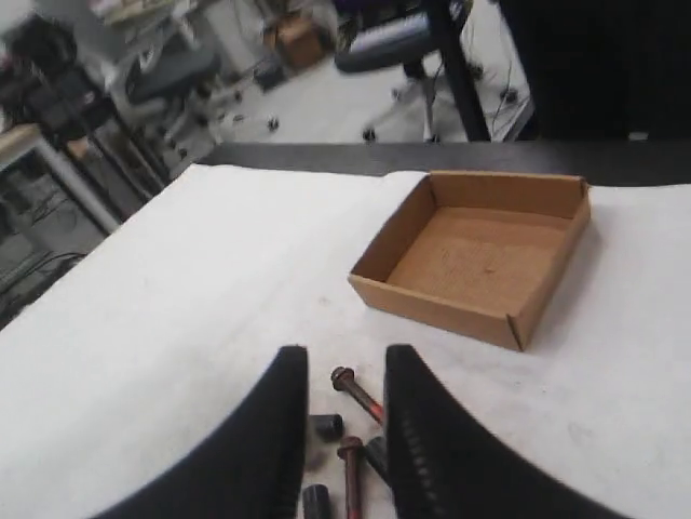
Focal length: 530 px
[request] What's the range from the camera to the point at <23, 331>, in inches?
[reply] 28.1 inches
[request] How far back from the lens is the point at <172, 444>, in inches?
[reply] 17.6 inches
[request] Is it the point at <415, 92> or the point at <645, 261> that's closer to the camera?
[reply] The point at <645, 261>
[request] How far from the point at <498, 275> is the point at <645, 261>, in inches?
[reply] 4.2 inches
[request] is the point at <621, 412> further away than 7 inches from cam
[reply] Yes
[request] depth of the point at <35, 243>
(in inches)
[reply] 117.8 inches
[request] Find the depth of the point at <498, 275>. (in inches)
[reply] 17.2 inches
